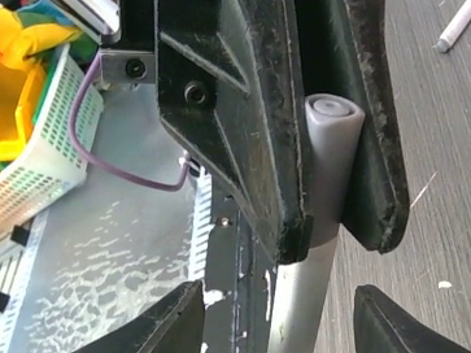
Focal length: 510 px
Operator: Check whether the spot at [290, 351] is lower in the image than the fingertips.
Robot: Yes.
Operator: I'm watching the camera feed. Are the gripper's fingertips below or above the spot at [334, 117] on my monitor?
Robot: The gripper's fingertips appear below the spot at [334, 117] in the image.
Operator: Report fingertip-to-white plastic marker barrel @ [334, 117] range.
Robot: Estimated at 69 mm.
